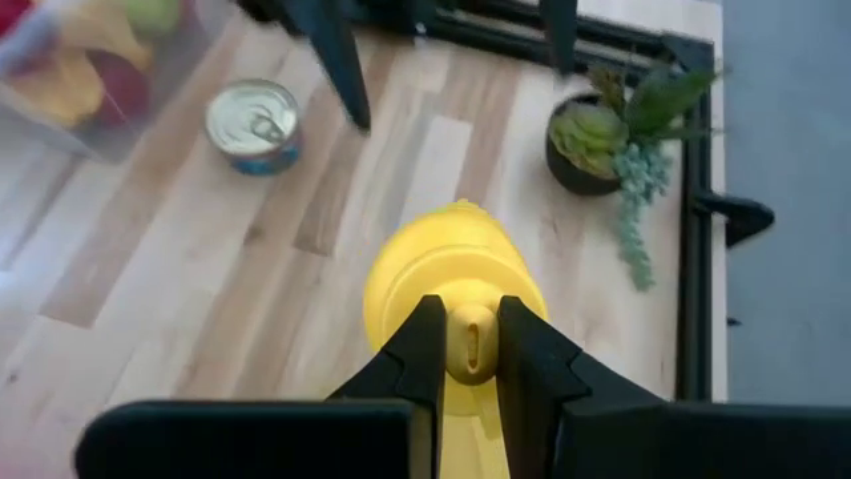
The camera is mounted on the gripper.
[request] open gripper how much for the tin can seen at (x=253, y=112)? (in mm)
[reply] About 82 mm, judging by the image.
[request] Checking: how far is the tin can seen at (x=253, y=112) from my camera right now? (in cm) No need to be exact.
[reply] It's roughly 40 cm from the lens.
